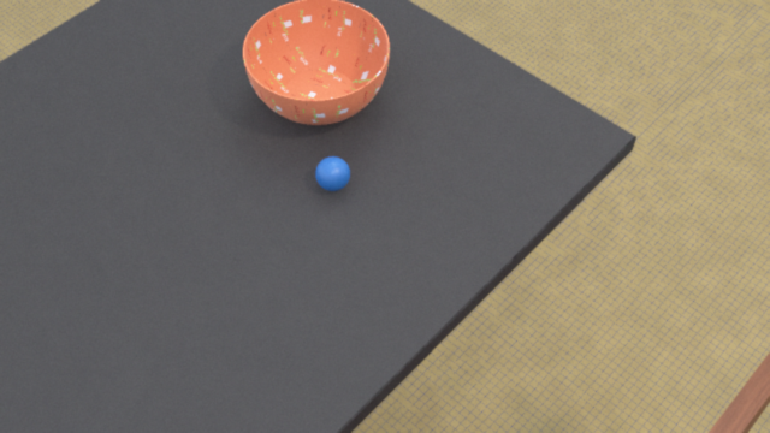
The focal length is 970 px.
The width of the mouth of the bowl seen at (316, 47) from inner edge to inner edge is 0.176 m.
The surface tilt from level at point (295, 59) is 47 deg.
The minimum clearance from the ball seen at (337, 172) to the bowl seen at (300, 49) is 0.048 m.
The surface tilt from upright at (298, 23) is 16 deg.
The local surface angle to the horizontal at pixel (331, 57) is 45 deg.
